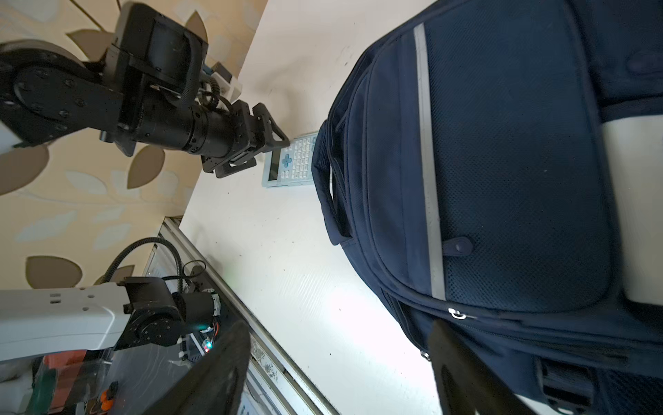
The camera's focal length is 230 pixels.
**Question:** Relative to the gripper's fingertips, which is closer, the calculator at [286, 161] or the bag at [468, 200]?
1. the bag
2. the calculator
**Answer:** 1

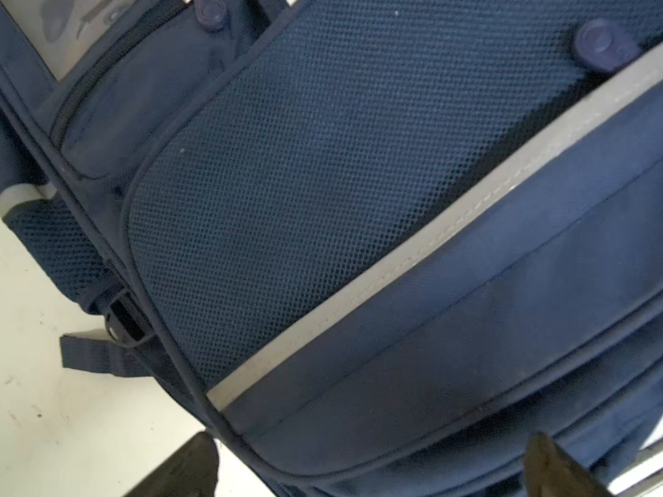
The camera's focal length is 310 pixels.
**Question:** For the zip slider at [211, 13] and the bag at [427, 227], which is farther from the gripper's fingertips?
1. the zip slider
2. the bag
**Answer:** 1

